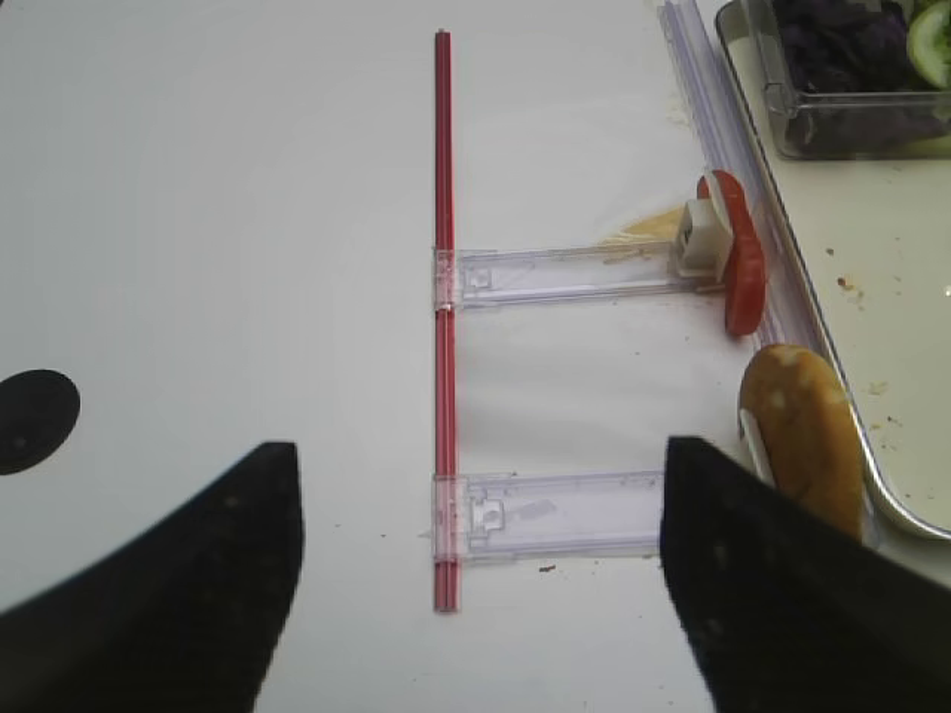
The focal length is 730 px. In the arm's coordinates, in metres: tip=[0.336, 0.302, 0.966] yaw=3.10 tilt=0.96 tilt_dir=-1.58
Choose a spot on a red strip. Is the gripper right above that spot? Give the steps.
Red strip: at (442, 318)
Spot straight below the gripper: (496, 680)
Gap right in the picture ≈ -0.025 m
Gap up in the picture ≈ 0.177 m
Picture right, in the arm's axes = (cos(yaw), sin(yaw)) = (cos(3.10), sin(3.10)) = (-0.999, 0.042)
Picture up, in the arm's axes = (-sin(yaw), cos(yaw)) = (-0.042, -0.999)
Move = gap right × picture right + gap up × picture up = -0.025 × (-0.999, 0.042) + 0.177 × (-0.042, -0.999) = (0.018, -0.178) m
New position = tip + move = (0.336, 0.302) + (0.018, -0.178) = (0.354, 0.124) m
Distance to move = √(0.018² + (-0.178)²) = 0.179 m
Lined up (within 0.02 m)? 0.179 ≥ 0.02, so no
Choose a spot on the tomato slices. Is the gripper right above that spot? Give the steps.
Tomato slices: at (739, 268)
Spot straight below the gripper: (496, 680)
Gap right in the picture ≈ 0.124 m
Gap up in the picture ≈ 0.176 m
Picture right, in the arm's axes = (cos(yaw), sin(yaw)) = (cos(3.10), sin(3.10)) = (-0.999, 0.042)
Picture up, in the arm's axes = (-sin(yaw), cos(yaw)) = (-0.042, -0.999)
Move = gap right × picture right + gap up × picture up = 0.124 × (-0.999, 0.042) + 0.176 × (-0.042, -0.999) = (-0.131, -0.171) m
New position = tip + move = (0.336, 0.302) + (-0.131, -0.171) = (0.205, 0.131) m
Distance to move = √((-0.131)² + (-0.171)²) = 0.215 m
Lined up (within 0.02 m)? 0.215 ≥ 0.02, so no
